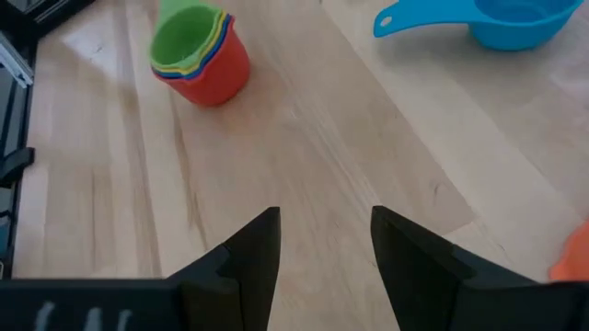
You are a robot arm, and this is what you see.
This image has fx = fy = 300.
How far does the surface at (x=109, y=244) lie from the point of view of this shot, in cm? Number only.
27.9
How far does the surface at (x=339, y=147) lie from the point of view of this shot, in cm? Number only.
23.6
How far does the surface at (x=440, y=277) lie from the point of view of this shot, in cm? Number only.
6.2
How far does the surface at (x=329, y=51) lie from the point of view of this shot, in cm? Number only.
27.8
